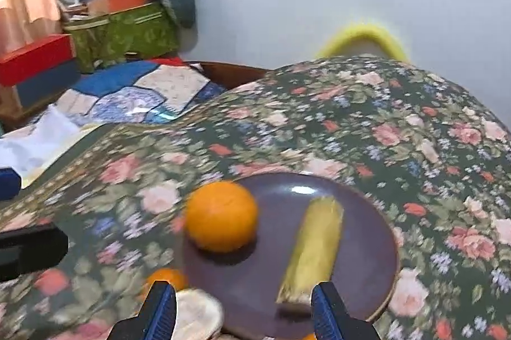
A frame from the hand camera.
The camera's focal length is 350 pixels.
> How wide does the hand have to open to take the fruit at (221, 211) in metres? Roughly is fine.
0.06 m
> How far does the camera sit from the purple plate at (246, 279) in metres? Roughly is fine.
0.29 m
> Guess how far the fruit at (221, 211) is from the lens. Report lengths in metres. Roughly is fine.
0.28 m
